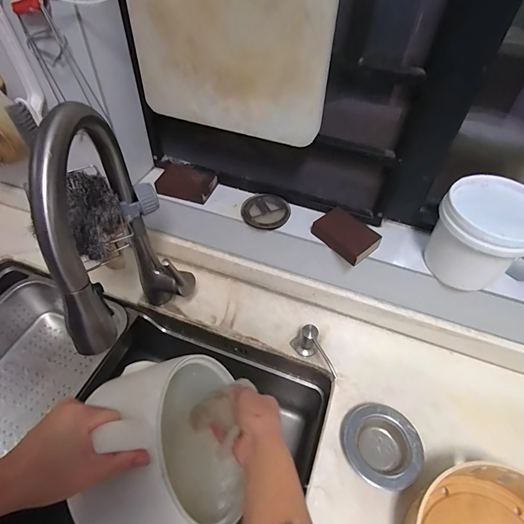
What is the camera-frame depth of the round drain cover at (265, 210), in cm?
60.4
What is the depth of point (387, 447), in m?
0.482
